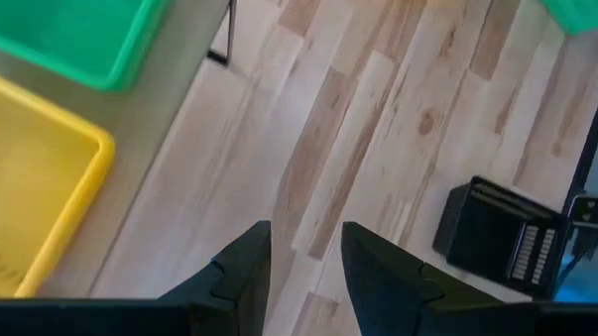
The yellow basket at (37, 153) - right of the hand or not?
No

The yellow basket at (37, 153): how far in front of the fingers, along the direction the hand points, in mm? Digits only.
115

